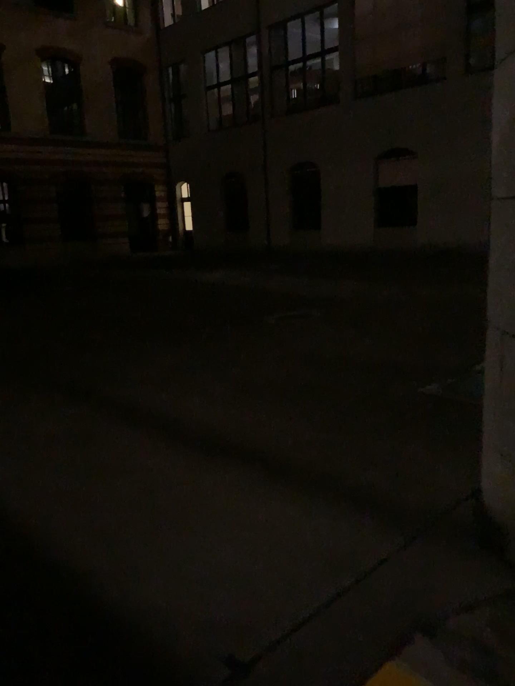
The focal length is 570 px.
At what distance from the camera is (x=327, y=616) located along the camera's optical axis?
2.07 meters

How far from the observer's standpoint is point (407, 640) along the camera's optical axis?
1931mm

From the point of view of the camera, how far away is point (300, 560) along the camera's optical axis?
2.42 meters

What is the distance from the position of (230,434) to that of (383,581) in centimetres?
189

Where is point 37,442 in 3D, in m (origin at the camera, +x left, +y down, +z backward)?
(1.56, 0.76, -4.08)

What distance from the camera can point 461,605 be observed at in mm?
2076

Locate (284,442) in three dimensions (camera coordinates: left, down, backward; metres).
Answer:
(-0.18, 0.70, -3.76)

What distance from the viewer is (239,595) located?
222cm

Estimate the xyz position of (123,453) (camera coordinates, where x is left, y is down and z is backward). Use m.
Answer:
(0.88, 0.78, -3.77)

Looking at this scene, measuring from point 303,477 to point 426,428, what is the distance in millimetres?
1017

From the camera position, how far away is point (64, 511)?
3.03 meters

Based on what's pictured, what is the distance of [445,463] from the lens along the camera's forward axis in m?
3.22

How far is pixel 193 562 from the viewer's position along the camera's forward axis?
245 centimetres

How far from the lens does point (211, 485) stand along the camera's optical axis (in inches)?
126
